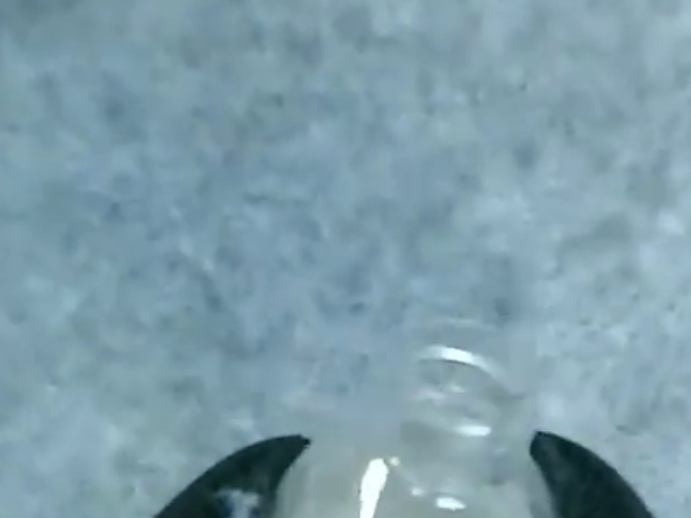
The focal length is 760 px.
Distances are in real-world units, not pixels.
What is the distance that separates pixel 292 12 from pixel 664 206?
5.8 centimetres

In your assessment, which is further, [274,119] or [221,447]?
[221,447]

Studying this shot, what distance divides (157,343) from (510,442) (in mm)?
60

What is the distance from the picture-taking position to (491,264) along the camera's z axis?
0.374 ft

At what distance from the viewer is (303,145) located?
0.364 ft

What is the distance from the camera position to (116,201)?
119 mm

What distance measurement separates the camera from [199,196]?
117 millimetres

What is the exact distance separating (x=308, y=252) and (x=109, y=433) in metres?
0.05

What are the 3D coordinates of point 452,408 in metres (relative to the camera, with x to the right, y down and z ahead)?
(0.017, 0.024, 0.122)

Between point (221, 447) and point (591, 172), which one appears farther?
point (221, 447)

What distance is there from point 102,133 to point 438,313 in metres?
0.06

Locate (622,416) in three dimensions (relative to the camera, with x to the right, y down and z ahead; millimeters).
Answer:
(46, 26, 121)

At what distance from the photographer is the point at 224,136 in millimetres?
112

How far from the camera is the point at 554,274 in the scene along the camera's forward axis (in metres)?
0.11

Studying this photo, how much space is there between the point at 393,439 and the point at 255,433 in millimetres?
25

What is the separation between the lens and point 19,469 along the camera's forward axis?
0.472ft

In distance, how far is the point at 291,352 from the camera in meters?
0.12

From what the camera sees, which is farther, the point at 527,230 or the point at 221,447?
the point at 221,447

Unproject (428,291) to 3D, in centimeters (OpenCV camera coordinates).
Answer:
(1.3, 0.5, 11.7)

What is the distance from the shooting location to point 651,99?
101 mm

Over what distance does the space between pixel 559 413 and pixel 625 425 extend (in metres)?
0.01
